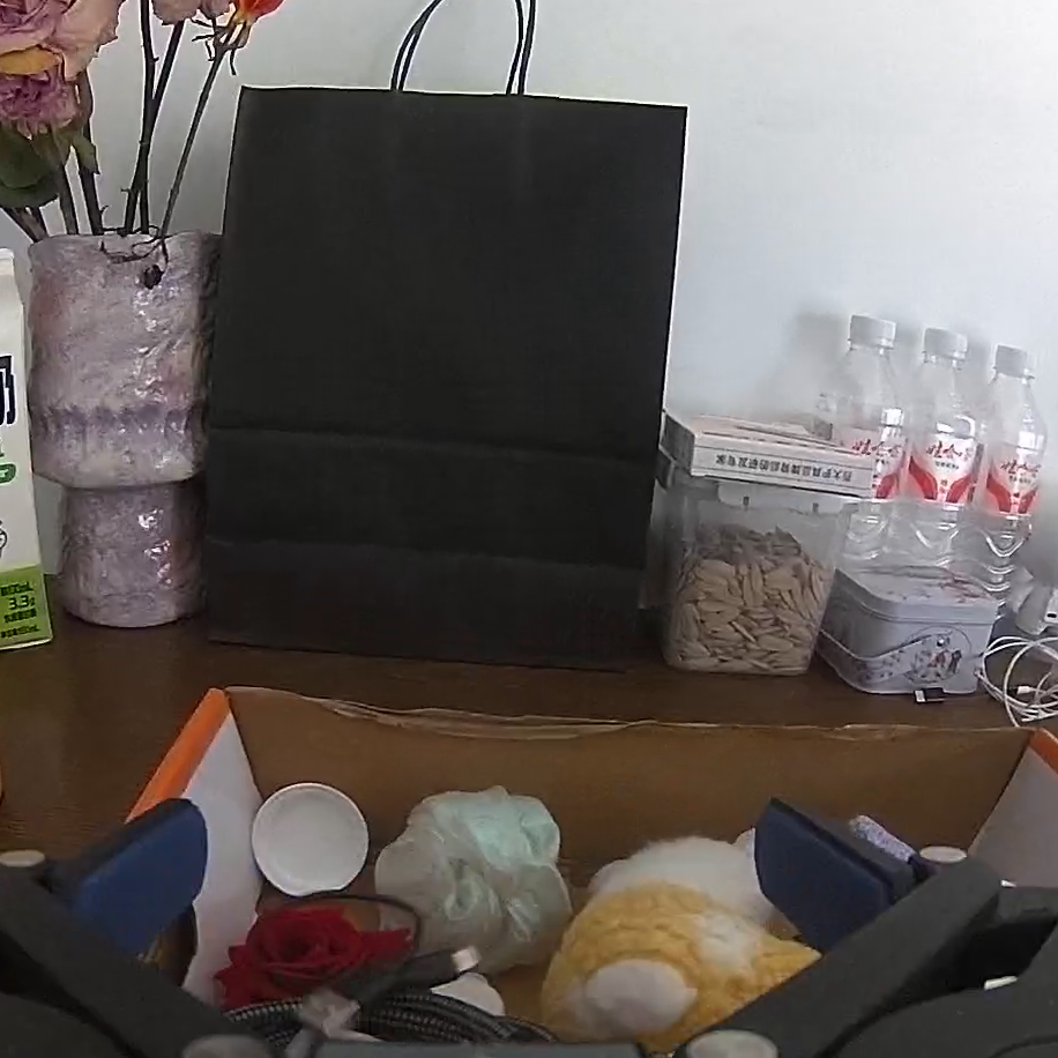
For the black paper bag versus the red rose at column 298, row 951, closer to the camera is the red rose.
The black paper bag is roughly 24.9 centimeters across.
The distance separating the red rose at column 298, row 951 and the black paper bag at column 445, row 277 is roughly 35.0 centimeters.
